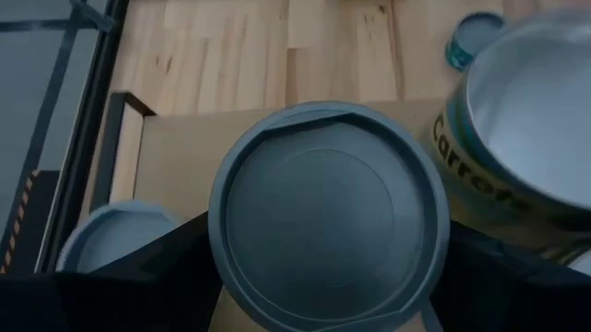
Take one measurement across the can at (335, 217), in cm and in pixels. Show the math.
Real span ~ 6.2 cm
Edge pixels: (209, 217), (448, 217)
Apparent span = 448 - 209 = 239 px
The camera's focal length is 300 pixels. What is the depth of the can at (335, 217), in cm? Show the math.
Distance from the camera = focal length * real span / apparent span = 300 * 6.2 / 239 = 7.8 cm
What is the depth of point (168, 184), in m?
0.203
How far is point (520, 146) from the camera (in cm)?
9.1
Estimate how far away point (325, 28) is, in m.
0.403
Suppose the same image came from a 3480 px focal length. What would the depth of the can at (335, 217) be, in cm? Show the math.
Distance from the camera = focal length * real span / apparent span = 3480 * 6.2 / 239 = 90.3 cm
